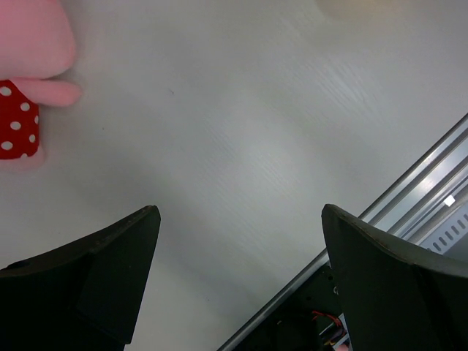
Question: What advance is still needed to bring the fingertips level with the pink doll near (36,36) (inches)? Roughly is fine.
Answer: 6 in.

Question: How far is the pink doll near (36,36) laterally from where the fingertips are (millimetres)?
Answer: Left by 166 mm.

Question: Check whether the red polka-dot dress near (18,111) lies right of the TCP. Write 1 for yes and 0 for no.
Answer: 0

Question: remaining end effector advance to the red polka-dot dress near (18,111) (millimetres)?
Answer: 125 mm.

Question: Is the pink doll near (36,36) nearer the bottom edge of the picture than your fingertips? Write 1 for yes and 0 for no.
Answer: 0.

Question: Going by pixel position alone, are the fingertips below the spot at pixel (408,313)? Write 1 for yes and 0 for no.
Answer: 0.

